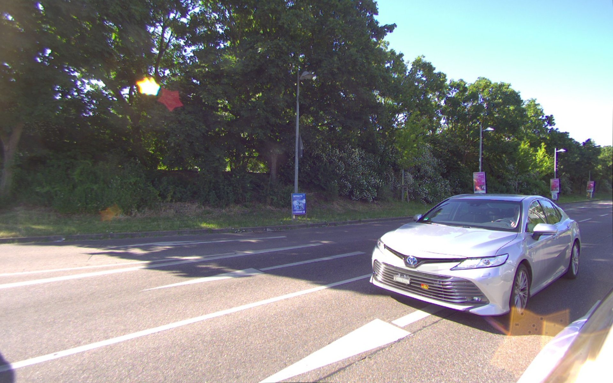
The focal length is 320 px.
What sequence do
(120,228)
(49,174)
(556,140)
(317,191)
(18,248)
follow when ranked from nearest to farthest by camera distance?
(18,248) → (120,228) → (49,174) → (317,191) → (556,140)

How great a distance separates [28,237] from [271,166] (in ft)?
33.5

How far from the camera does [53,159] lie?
13.0 m

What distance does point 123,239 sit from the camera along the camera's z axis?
923cm

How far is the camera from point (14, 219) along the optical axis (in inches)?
403

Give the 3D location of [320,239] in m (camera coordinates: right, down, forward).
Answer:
(0.53, 1.49, 9.59)

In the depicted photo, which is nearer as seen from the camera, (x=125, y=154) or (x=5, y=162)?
(x=5, y=162)

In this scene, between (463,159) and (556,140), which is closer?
(463,159)

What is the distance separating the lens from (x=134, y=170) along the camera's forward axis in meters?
13.4

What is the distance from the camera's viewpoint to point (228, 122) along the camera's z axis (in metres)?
13.7

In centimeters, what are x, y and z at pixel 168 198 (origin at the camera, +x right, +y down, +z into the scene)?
(-576, 45, 1359)

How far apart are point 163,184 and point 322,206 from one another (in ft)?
26.5

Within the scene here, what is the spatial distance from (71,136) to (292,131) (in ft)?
33.0

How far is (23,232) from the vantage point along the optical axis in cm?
894

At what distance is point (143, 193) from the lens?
12.7 m

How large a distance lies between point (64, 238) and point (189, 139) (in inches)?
199

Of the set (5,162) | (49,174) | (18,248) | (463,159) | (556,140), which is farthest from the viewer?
(556,140)

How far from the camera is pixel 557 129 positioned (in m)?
46.8

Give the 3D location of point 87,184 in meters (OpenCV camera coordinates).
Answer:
(-8.08, -0.12, 11.90)

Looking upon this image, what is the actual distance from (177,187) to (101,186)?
2.79 m

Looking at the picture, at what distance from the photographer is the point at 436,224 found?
4.82 m

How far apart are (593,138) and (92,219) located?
6484 cm

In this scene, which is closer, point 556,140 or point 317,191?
point 317,191
